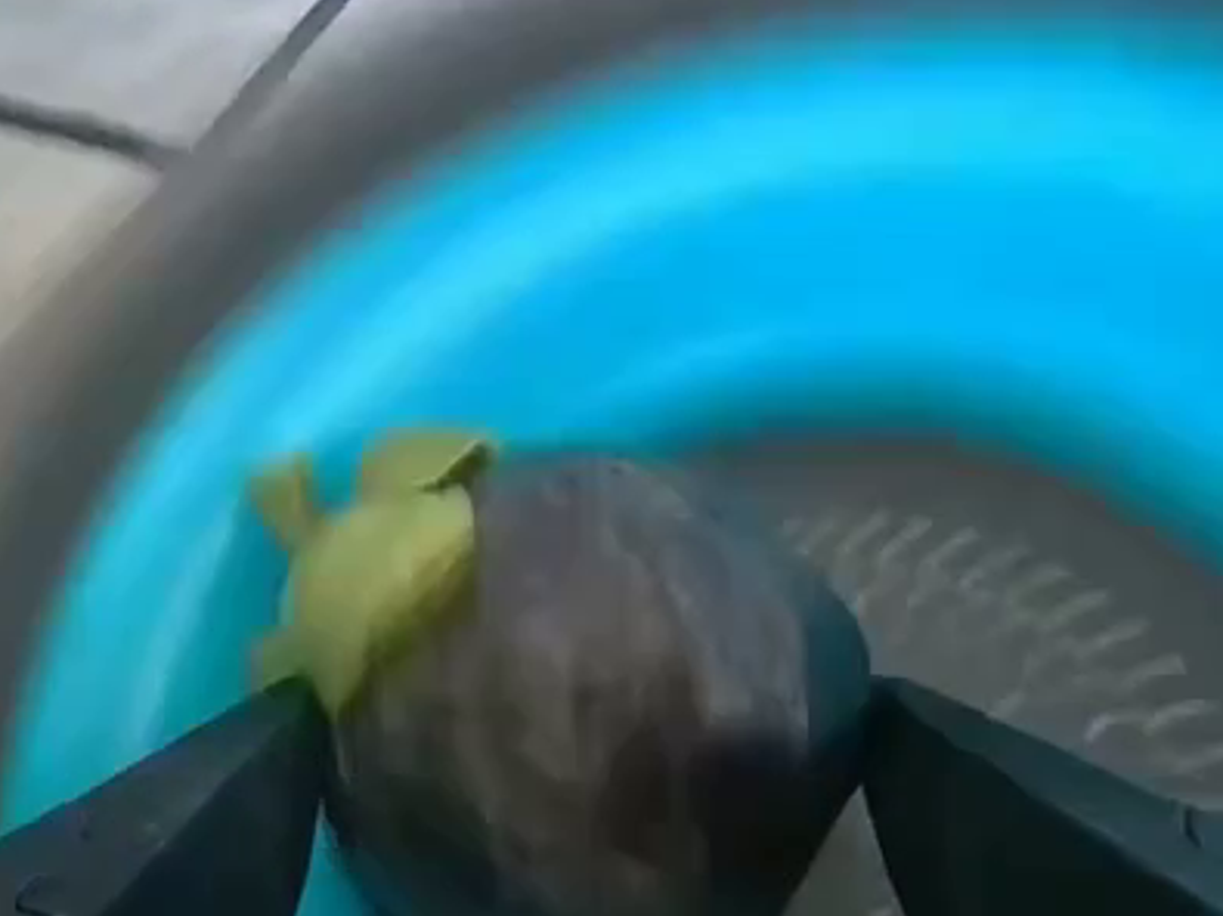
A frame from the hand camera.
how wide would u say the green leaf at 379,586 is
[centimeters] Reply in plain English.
Around 2.3 centimeters, I'd say.
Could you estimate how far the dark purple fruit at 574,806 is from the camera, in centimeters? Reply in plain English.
I'd estimate 9.0 centimeters.
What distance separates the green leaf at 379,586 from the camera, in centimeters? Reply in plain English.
Roughly 9.9 centimeters.
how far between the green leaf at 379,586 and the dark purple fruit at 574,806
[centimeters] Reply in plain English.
Just about 2.8 centimeters.
